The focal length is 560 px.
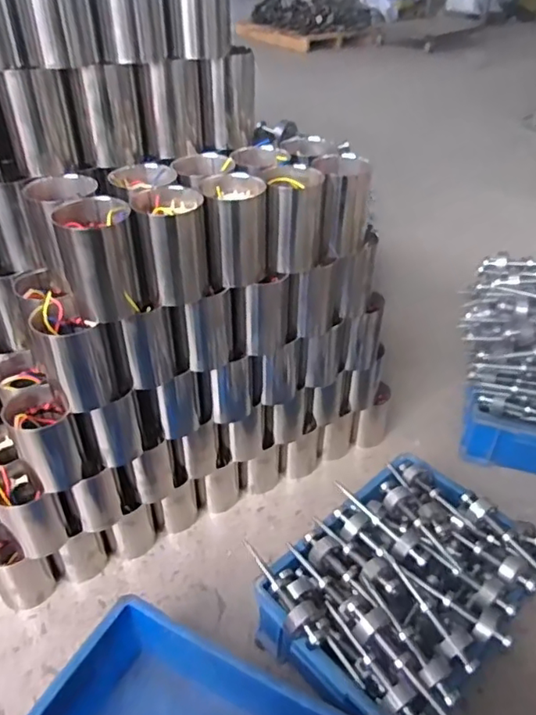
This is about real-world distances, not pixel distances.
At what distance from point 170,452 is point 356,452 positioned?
481 mm

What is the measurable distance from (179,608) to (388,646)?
1.338 feet

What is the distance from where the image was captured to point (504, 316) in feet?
3.682

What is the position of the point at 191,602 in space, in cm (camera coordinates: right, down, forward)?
(-13.2, 42.9, 98.3)

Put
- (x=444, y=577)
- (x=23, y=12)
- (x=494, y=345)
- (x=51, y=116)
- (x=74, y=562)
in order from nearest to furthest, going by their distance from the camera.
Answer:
(x=23, y=12) < (x=51, y=116) < (x=444, y=577) < (x=74, y=562) < (x=494, y=345)

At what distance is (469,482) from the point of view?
1.244 m

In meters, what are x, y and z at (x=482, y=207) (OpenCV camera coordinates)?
(0.901, -0.630, 2.310)

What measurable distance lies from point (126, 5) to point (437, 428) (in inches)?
39.76

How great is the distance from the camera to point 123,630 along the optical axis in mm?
829

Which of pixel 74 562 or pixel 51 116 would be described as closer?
pixel 51 116

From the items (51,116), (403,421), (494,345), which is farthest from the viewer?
(403,421)

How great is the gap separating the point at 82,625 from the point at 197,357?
1.674 ft

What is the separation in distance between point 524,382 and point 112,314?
31.34 inches

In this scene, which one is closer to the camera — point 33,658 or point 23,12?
point 23,12

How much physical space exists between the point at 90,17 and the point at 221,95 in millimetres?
206

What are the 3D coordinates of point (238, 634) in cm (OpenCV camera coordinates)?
(-4.8, 46.2, 93.2)

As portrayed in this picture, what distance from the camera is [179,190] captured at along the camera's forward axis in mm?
750

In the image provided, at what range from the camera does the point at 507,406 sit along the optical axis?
1.137m

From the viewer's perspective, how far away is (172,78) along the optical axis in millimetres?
790

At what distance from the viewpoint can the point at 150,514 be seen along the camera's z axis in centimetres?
105.9

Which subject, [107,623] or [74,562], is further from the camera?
[74,562]

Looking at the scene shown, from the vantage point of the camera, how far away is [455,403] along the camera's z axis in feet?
4.270

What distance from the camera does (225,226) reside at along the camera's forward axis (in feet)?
2.487
